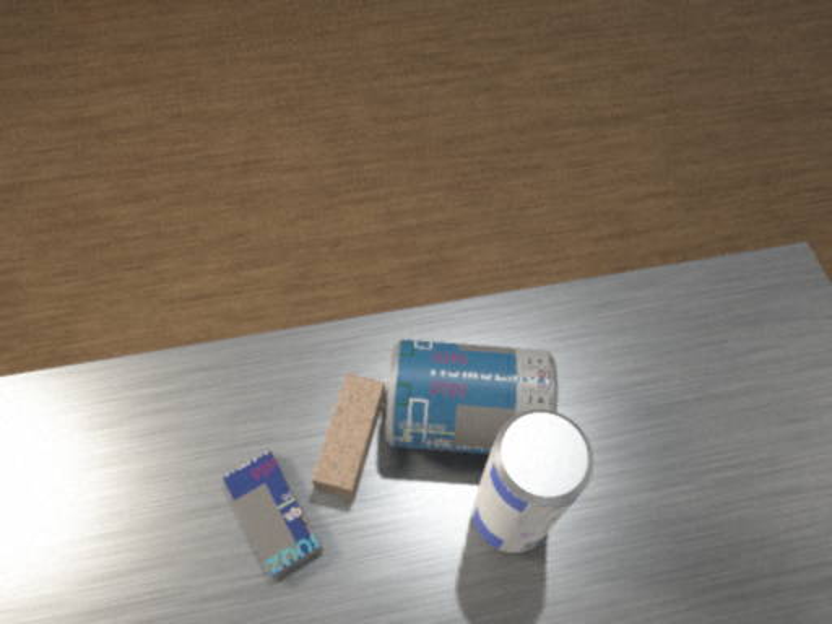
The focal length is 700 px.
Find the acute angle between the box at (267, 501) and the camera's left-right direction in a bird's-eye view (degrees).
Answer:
about 58°
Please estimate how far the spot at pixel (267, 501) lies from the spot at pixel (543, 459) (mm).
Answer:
about 205 millimeters
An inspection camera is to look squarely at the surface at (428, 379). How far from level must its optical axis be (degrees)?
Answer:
about 83°
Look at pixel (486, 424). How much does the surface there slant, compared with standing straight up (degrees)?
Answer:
about 40°
